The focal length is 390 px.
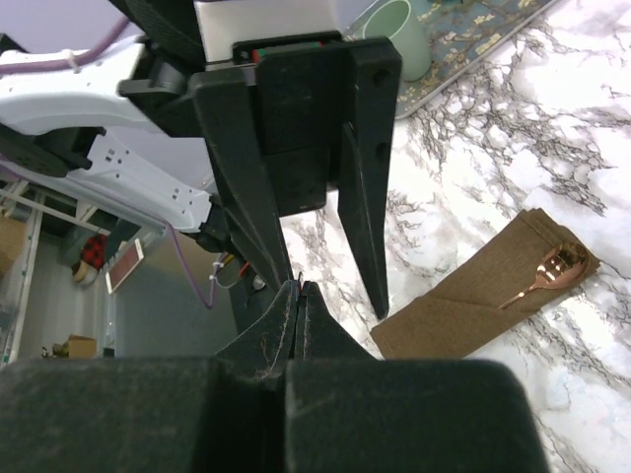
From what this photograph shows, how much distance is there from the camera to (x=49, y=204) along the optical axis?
2606 mm

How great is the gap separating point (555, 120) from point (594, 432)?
0.347m

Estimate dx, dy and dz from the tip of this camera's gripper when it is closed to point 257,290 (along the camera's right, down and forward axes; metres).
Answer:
(-0.099, 0.071, 0.529)

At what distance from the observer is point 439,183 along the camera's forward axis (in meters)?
0.539

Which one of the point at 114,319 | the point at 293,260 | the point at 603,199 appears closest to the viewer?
the point at 603,199

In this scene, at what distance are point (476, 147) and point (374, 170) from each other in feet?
1.342

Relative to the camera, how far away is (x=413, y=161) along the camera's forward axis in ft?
1.903

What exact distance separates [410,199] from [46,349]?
253.5 cm

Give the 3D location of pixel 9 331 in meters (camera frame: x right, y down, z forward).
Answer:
(-1.530, 0.461, 1.895)

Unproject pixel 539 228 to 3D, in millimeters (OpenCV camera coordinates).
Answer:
(238, -11, 413)

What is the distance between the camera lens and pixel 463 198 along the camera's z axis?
508 millimetres

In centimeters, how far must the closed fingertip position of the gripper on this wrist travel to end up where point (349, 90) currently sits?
8.6

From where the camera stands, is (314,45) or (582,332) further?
(582,332)

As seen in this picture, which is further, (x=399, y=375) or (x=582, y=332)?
(x=582, y=332)

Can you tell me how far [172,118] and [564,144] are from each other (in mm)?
436

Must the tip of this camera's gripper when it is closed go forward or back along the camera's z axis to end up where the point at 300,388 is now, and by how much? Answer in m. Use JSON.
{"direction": "back", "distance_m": 0.115}

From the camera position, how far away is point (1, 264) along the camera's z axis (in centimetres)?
223.5

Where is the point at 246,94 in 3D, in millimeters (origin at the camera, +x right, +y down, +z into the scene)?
(-27, -56, 149)

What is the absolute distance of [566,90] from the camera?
0.477 meters

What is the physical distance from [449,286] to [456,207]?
118 millimetres

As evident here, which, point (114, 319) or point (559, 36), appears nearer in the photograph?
point (559, 36)

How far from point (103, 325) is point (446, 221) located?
88.2cm

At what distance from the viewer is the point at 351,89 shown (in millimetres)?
161

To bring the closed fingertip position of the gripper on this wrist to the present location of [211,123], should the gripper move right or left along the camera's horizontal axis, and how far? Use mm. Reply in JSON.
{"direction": "left", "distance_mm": 36}

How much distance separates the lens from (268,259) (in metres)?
0.181

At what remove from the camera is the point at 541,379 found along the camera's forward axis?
0.385 meters

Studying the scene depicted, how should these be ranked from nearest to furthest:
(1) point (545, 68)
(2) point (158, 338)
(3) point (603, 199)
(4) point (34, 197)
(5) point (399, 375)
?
(5) point (399, 375) → (3) point (603, 199) → (1) point (545, 68) → (2) point (158, 338) → (4) point (34, 197)
